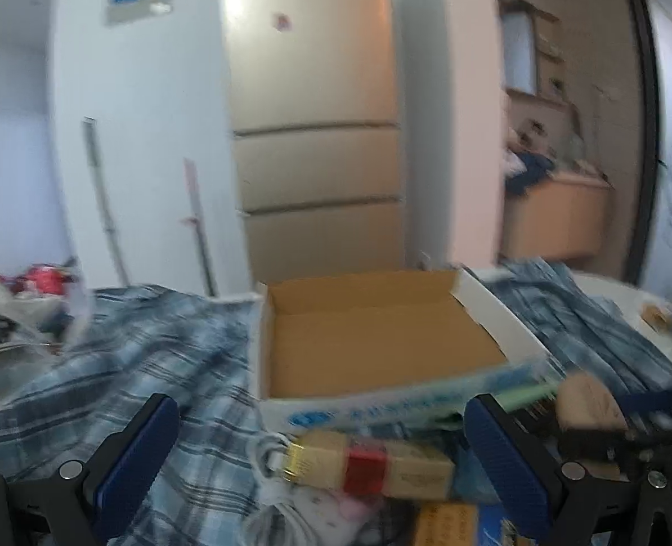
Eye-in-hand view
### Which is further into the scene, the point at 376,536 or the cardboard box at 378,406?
The cardboard box at 378,406.

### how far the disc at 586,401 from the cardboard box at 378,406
About 143 mm.

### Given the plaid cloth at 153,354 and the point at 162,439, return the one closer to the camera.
The point at 162,439.

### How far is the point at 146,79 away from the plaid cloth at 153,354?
About 1465 mm.

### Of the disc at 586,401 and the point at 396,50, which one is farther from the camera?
The point at 396,50.

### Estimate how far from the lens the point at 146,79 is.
About 1195 mm.

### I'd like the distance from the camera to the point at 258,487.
About 188 mm.

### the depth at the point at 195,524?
About 159 mm.

